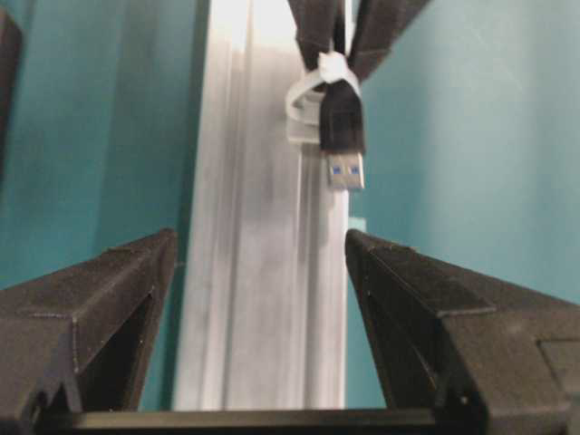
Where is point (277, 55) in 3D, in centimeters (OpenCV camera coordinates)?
(-0.1, -6.8, 24.8)

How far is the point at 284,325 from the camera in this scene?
21.5 cm

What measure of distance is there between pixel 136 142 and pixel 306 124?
0.268 feet

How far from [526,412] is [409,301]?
34mm

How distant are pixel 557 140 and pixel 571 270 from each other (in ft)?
0.19

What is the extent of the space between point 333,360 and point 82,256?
0.367ft

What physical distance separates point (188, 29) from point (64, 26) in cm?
5.8

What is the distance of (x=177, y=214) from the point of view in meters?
0.25

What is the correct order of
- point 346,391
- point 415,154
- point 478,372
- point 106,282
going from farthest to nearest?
point 415,154 > point 346,391 > point 106,282 > point 478,372

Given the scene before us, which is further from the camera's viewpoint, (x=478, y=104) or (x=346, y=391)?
(x=478, y=104)

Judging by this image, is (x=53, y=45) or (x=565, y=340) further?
(x=53, y=45)

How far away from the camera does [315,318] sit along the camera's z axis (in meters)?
0.22

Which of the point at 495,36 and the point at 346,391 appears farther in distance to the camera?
the point at 495,36

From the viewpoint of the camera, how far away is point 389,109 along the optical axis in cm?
26.2

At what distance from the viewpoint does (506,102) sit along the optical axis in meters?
0.26

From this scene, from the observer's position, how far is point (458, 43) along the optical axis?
0.27 metres

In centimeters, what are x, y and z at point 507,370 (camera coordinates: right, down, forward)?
(2.9, 2.0, 7.3)

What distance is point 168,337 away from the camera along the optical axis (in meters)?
0.23

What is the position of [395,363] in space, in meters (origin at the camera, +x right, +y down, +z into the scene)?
(0.025, 0.033, 0.126)

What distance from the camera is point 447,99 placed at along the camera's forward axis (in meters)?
0.26

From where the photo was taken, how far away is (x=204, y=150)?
228mm

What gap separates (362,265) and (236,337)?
91 millimetres

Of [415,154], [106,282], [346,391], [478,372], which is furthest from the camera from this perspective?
[415,154]
